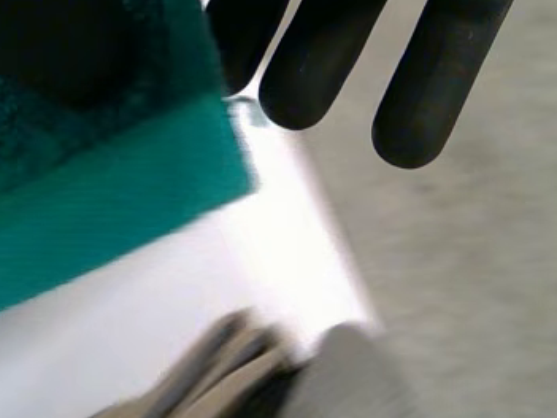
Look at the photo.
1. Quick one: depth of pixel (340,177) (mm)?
679mm
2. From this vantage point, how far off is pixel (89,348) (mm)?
358mm
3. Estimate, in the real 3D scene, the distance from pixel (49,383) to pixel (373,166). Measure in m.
0.420m
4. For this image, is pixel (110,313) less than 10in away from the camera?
no
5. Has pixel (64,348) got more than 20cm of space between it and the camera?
yes
